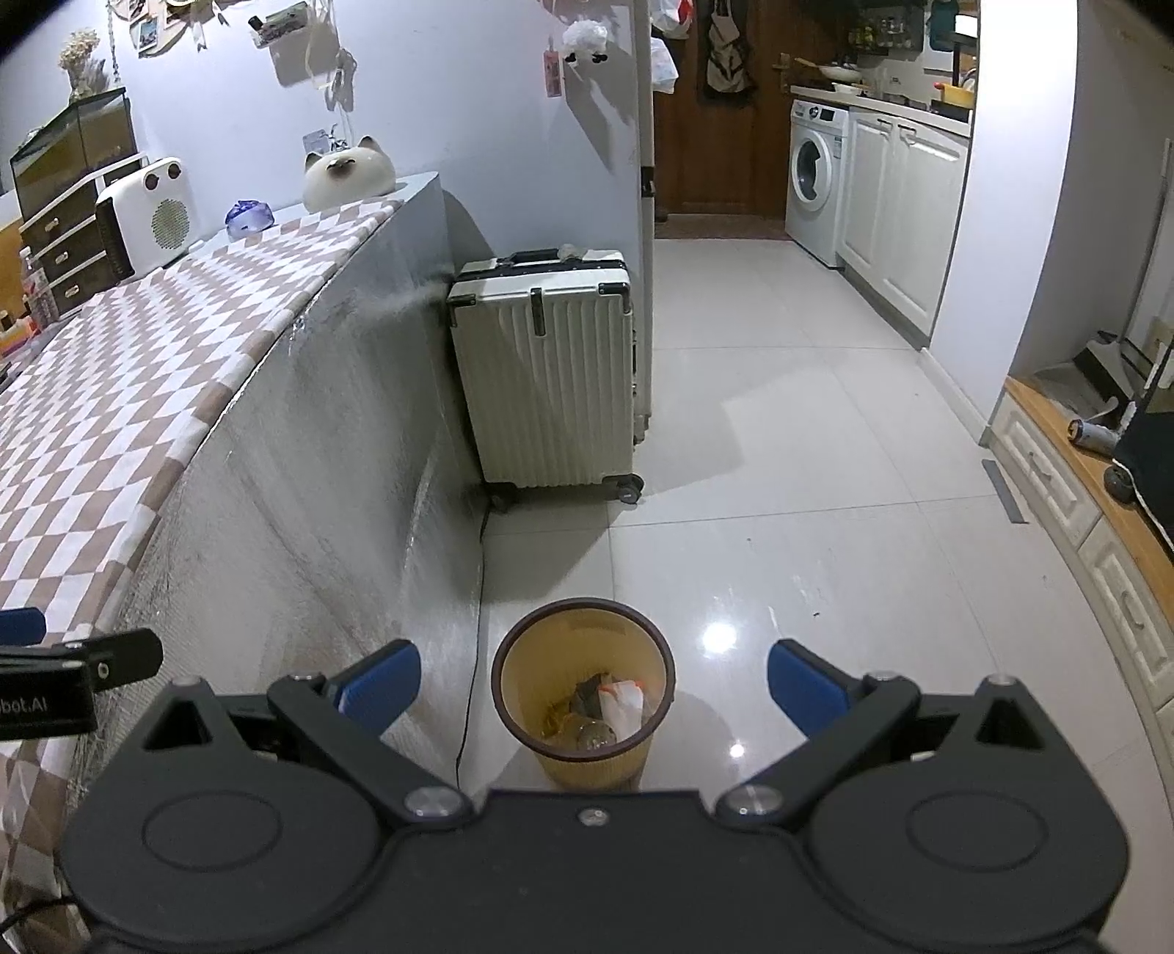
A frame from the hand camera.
The width across the cream suitcase near (544, 343) works out to 340 mm.
From the camera's viewpoint, the farther of the white plastic bag near (666, 74) and the cream suitcase near (544, 343) is the white plastic bag.
Going straight from the white plastic bag near (666, 74) to the cream suitcase near (544, 343) covers 1945 mm.
